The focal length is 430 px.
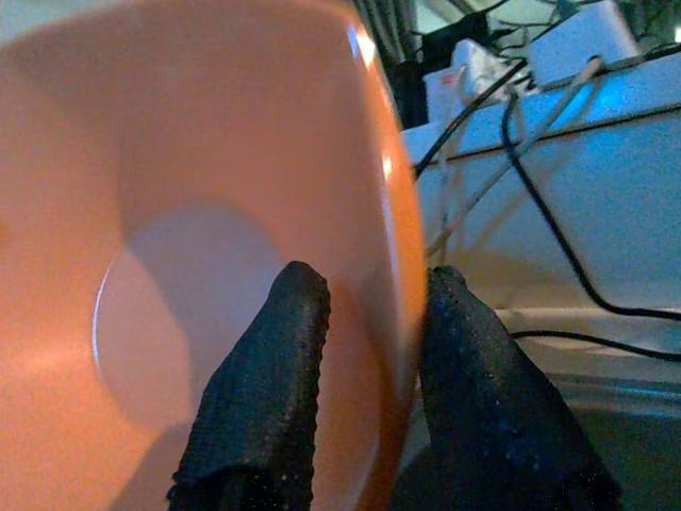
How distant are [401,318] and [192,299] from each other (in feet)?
0.338

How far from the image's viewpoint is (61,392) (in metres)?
0.159

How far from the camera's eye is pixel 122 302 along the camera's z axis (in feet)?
0.557

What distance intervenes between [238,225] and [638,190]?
34.5 cm

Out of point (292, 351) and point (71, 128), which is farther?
point (71, 128)

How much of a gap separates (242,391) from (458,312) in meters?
0.039

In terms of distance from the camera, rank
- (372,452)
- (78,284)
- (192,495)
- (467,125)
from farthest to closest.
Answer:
(467,125)
(78,284)
(372,452)
(192,495)

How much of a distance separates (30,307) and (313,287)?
0.142m

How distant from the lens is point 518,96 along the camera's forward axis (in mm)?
363

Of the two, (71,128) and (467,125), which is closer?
(71,128)

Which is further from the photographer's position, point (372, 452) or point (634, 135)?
point (634, 135)

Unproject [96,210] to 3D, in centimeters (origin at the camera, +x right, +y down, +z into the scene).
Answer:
(-10.0, -1.7, 17.4)

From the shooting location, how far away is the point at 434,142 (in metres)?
0.412

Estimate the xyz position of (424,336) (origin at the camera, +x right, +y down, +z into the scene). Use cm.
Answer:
(1.6, 1.6, 8.0)

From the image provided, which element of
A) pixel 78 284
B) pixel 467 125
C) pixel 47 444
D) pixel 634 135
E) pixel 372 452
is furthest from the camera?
pixel 467 125

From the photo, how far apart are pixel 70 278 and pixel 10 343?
31mm

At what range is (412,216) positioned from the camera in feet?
0.273

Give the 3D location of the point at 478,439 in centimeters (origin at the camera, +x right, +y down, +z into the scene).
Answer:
(2.0, 2.8, 6.2)

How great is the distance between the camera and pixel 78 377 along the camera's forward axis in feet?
0.535

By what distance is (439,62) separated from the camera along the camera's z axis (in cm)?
47.5

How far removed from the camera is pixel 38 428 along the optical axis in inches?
5.93

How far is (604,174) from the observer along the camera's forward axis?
357 millimetres

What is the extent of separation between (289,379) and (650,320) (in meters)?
0.400
